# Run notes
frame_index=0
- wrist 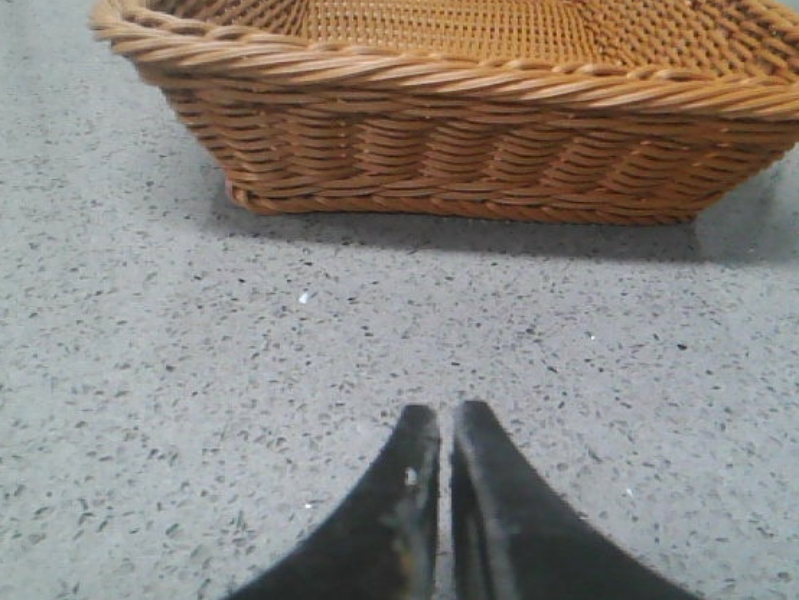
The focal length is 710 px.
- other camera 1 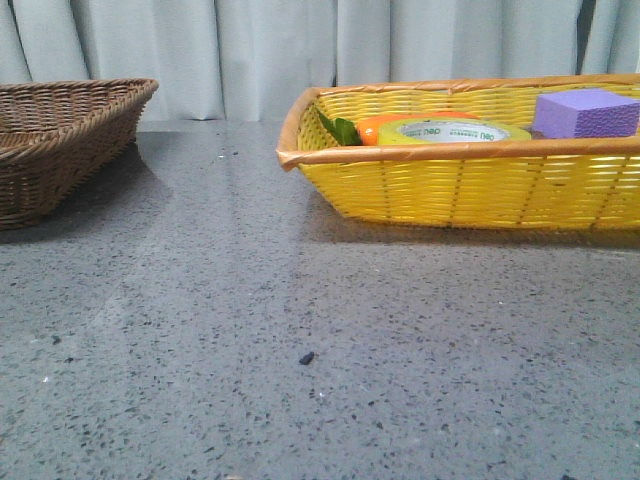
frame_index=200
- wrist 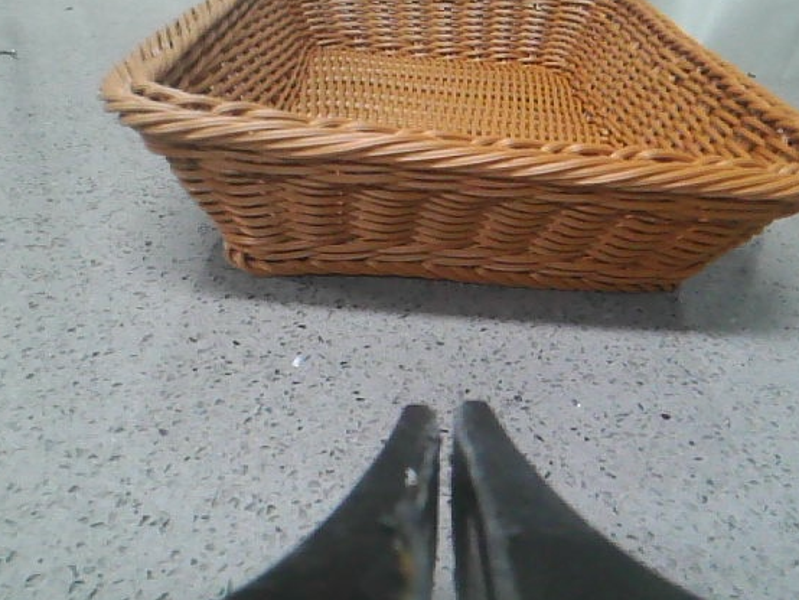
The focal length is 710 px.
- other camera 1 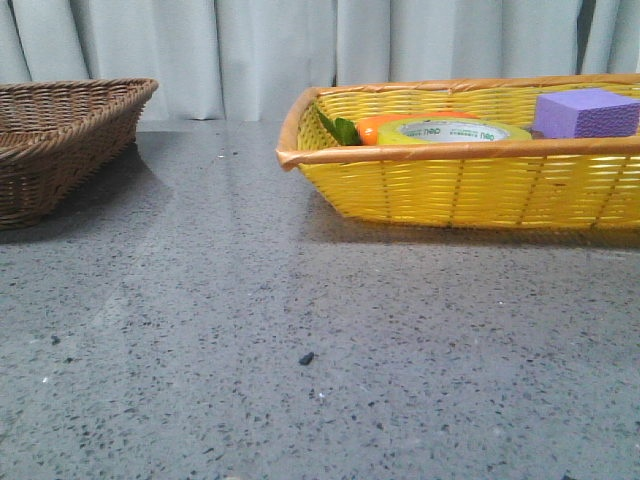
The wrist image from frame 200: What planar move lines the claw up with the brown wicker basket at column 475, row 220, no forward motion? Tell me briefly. Just 0.012 m to the right and 0.010 m up.
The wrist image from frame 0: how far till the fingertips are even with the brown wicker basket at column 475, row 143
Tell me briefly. 0.127 m ahead.
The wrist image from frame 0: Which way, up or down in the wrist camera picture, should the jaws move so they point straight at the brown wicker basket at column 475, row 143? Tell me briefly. Up in the wrist-cam view.
